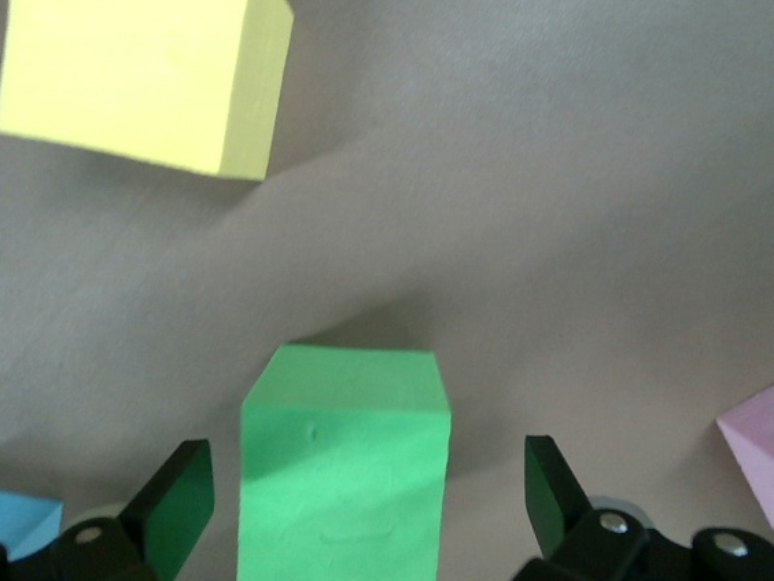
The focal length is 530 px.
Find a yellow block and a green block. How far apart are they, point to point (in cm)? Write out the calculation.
Yellow block: pixel (148, 28), depth ≈ 13.8 cm
Green block: pixel (343, 426), depth ≈ 15.4 cm
Gap in the image plane ≈ 12.0 cm
Depth gap = 15.4 - 13.8 = 1.6 cm
Distance = √(gap in the image plane² + depth gap²) = √(12.0² + 1.6²) = 12.1 cm
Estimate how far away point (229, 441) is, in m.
0.215
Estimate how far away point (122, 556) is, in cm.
9.5
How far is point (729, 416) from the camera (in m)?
0.221
